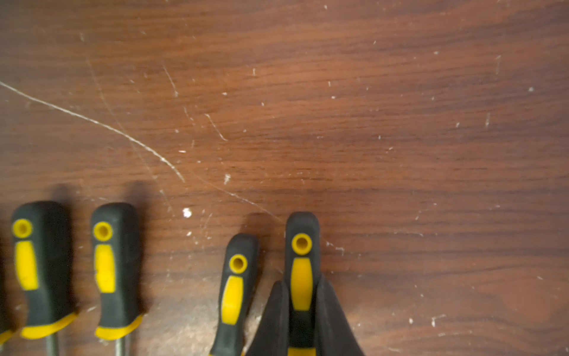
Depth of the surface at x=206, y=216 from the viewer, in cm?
11.4
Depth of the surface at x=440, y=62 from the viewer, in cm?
12.1
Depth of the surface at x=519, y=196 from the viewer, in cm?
11.6
